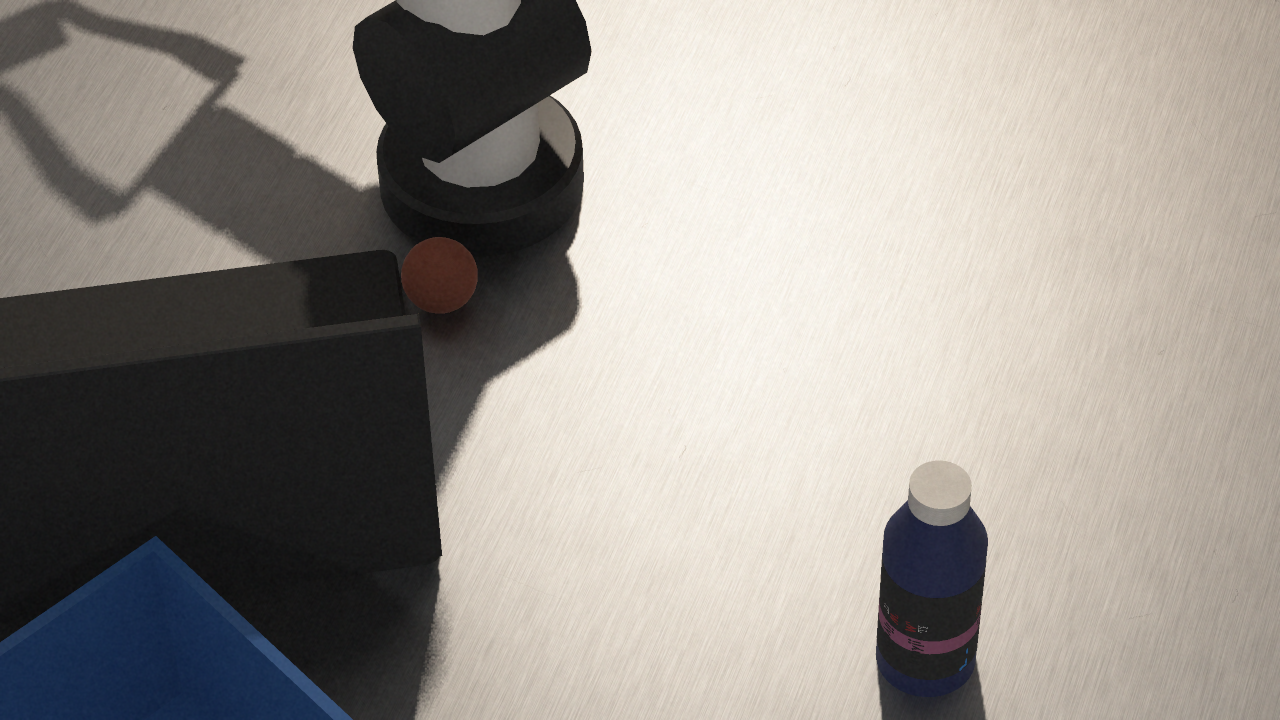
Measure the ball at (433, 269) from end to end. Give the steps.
Actual span ≈ 4.3 cm
Edges: (412, 248), (466, 302)
Span in the image = sqrt((466 - 412)^2 + (302 - 248)^2) = 76 px
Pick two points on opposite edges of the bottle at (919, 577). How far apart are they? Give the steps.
Actual span ≈ 5.0 cm
Edges: (881, 574), (983, 582)
Span in the image = sqrt((983 - 881)^2 + (582 - 574)^2) = 102 px
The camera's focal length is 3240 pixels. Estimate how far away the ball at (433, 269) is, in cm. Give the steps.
Depth = focal length * actual span / span in the image = 3240 * 4.3 / 76 = 183.3 cm
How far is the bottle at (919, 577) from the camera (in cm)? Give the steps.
Depth = focal length * actual span / span in the image = 3240 * 5.0 / 102 = 158.8 cm
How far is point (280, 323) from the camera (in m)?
1.805
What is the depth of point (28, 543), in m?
1.629
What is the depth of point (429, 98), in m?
1.765
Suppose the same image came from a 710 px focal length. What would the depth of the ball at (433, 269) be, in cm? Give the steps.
Depth = focal length * actual span / span in the image = 710 * 4.3 / 76 = 40.2 cm
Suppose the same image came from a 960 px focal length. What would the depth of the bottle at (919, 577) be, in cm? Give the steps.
Depth = focal length * actual span / span in the image = 960 * 5.0 / 102 = 47.1 cm
